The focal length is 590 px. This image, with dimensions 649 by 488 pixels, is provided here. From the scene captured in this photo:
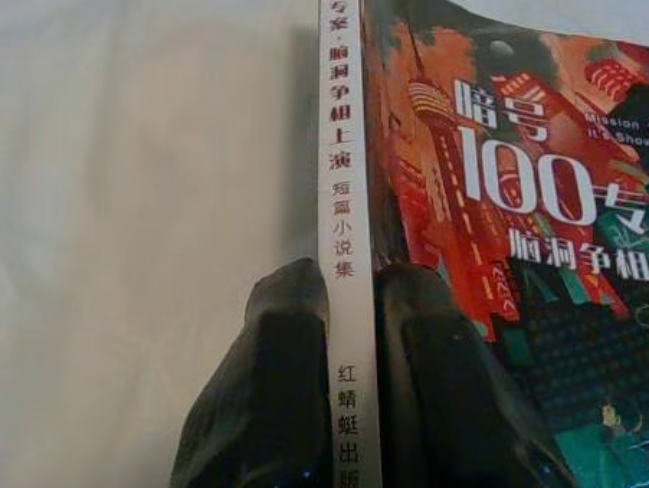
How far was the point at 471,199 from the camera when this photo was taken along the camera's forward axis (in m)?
0.168

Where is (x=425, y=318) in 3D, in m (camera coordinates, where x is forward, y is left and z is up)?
(0.074, -0.012, -0.009)

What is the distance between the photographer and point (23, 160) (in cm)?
17.8

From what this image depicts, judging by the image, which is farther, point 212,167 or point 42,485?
point 212,167

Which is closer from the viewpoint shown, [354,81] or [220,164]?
[354,81]

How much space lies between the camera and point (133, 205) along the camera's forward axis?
0.571 ft

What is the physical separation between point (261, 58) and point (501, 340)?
12.7 centimetres

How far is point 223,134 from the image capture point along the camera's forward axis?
189 millimetres

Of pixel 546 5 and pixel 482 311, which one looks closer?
pixel 482 311

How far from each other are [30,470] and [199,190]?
0.284ft

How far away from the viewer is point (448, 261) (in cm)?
15.3

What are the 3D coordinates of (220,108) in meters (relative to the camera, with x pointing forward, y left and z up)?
(0.195, 0.035, 0.045)

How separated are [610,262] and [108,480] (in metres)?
0.140

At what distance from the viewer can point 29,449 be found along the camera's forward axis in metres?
0.140

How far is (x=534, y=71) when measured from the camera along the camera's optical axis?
0.658 ft

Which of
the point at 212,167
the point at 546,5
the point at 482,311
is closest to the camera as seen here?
the point at 482,311

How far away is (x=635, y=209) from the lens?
175mm

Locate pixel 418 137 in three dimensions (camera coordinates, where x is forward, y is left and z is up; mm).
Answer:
(172, -27, 31)

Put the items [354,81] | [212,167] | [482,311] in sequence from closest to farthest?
[354,81] < [482,311] < [212,167]

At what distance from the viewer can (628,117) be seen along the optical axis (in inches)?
7.68

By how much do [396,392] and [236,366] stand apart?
0.065 feet

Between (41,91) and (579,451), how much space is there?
18.7cm

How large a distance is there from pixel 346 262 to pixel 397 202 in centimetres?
6.2
